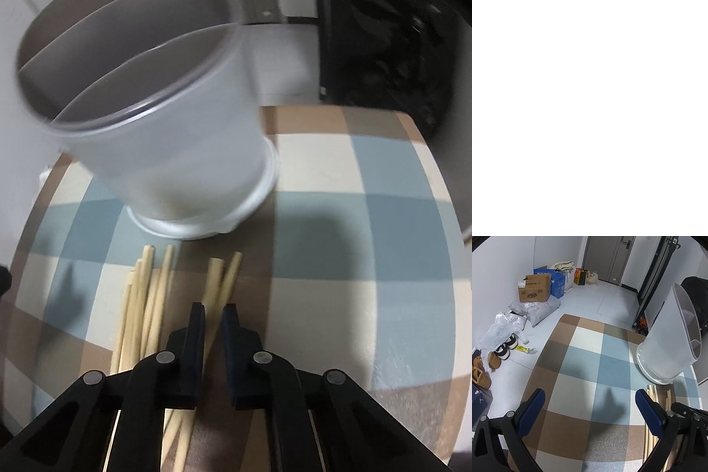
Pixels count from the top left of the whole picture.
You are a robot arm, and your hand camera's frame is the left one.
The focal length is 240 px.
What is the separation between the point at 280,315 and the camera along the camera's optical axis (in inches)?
5.16

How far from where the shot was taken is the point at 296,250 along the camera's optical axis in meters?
0.147

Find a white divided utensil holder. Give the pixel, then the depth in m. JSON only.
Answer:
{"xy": [177, 154], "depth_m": 0.103}

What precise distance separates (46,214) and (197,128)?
0.243m

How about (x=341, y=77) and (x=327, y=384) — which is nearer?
(x=327, y=384)

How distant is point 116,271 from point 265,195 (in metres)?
0.125

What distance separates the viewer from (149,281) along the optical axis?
0.505ft

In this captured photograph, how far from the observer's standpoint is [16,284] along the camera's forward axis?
18.1 centimetres

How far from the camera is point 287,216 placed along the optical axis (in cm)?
15.9

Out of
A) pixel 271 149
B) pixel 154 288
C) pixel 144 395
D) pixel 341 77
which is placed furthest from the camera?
pixel 341 77

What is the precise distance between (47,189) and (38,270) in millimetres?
123

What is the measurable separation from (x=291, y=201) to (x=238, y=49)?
0.107 meters

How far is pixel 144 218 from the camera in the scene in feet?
0.526

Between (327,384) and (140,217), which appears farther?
(140,217)

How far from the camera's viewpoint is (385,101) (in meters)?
0.230

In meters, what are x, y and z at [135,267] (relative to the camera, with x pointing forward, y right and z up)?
(0.161, -0.073, -0.022)

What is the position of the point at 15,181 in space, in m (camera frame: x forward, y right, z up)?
(0.648, -0.905, 0.246)

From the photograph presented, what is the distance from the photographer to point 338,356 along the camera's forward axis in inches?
4.45
